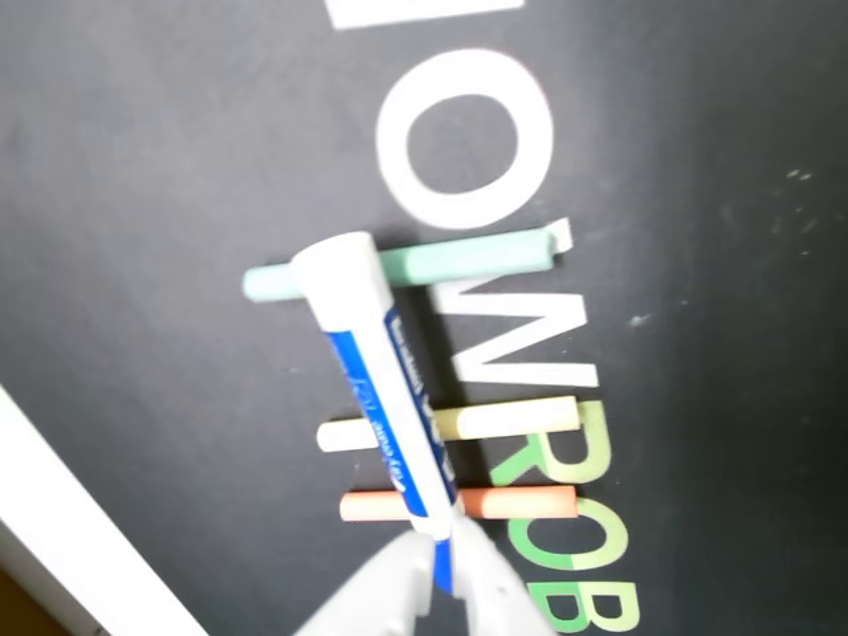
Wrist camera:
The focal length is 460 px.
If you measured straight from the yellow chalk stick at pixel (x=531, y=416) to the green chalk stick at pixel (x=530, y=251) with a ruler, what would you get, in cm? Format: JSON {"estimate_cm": 5}
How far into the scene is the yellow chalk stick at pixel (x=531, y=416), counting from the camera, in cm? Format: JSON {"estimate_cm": 13}
